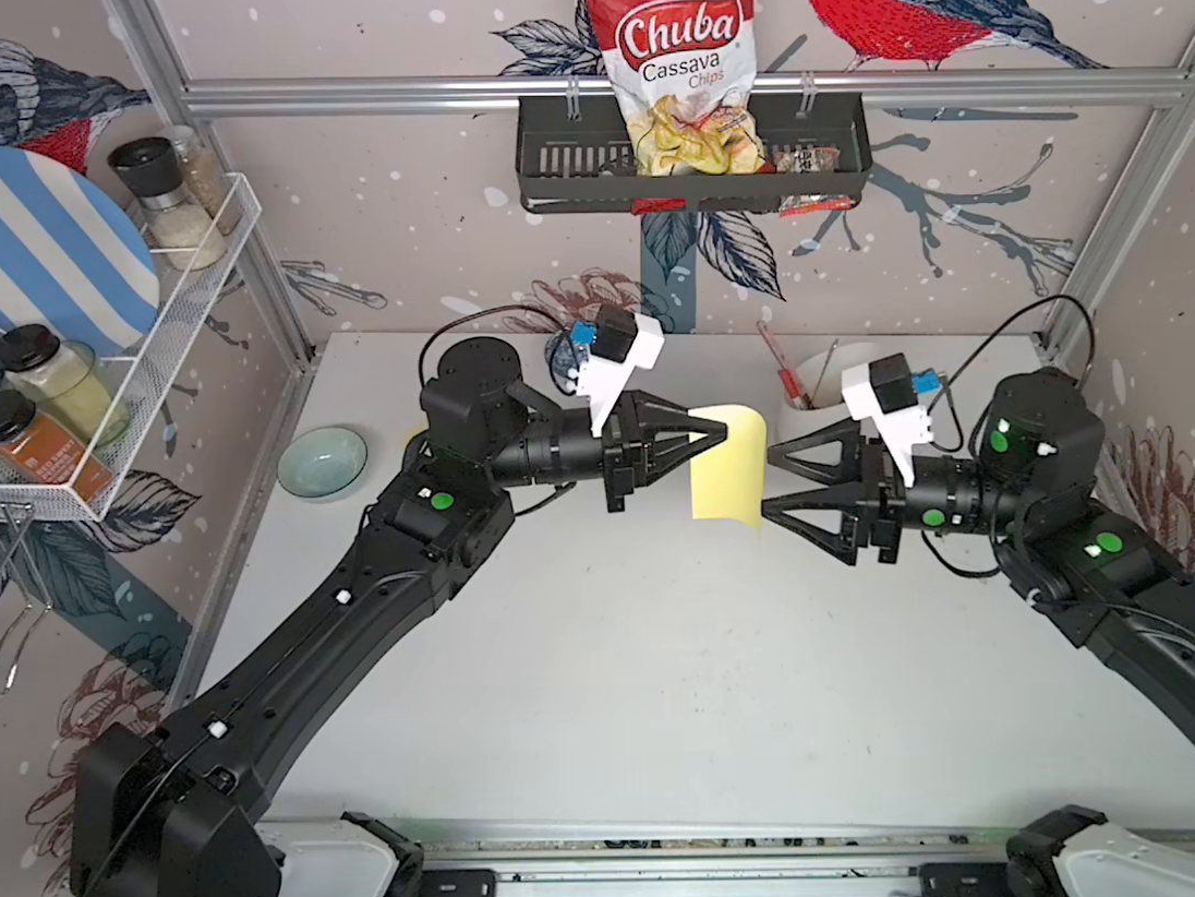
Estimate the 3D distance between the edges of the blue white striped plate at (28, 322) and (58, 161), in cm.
17.5
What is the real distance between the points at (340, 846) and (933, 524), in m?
0.50
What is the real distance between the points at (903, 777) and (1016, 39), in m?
0.85
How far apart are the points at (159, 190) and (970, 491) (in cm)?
81.8
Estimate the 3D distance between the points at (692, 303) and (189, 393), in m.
0.72
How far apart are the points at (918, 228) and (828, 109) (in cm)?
30.4
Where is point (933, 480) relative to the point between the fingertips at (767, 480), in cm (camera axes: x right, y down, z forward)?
11.5, -0.5, -5.1
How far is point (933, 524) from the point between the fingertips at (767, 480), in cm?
12.8
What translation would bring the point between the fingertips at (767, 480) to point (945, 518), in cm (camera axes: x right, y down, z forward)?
12.4, 2.3, -5.0
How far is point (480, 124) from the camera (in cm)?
102.1
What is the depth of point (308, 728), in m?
0.46
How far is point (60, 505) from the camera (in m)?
0.65
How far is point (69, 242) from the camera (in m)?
0.76
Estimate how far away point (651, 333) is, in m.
0.57
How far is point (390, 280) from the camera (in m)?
1.21
